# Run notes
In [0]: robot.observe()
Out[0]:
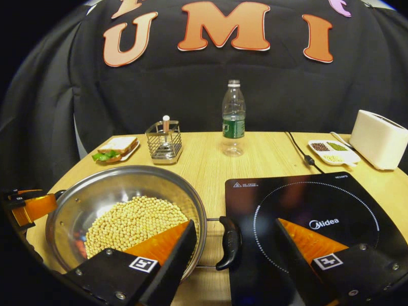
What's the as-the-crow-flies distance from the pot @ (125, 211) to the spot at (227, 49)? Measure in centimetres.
67.7

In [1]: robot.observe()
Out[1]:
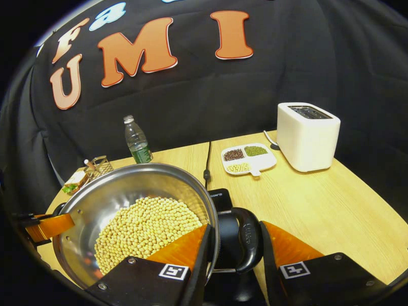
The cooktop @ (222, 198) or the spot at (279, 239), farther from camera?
cooktop @ (222, 198)

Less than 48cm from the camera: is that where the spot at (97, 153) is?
No

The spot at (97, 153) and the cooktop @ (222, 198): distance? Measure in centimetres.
75.8

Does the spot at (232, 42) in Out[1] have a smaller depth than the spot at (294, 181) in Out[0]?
No

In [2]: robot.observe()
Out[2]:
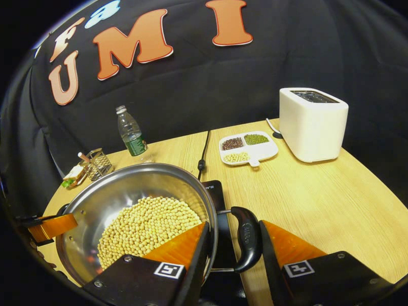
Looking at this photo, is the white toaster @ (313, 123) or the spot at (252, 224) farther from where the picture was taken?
white toaster @ (313, 123)

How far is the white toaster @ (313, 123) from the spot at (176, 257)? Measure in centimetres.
33.1

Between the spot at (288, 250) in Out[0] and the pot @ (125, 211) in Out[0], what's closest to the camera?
spot at (288, 250) in Out[0]

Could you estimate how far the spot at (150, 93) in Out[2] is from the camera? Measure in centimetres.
62.2

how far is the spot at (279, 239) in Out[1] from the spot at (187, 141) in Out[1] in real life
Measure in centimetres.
70.6

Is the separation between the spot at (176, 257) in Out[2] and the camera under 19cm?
Yes

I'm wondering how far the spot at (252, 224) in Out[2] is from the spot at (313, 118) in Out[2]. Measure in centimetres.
26.4

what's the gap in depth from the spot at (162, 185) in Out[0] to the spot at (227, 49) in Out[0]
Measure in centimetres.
22.5

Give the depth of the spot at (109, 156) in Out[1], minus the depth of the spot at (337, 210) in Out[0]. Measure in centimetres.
59.0

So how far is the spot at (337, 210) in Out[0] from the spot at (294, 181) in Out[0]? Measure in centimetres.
10.6

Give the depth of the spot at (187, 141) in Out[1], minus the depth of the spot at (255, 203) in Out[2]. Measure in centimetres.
48.5

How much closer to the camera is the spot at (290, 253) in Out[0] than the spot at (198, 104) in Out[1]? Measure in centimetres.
59.8

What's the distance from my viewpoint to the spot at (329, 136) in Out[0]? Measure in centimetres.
53.8

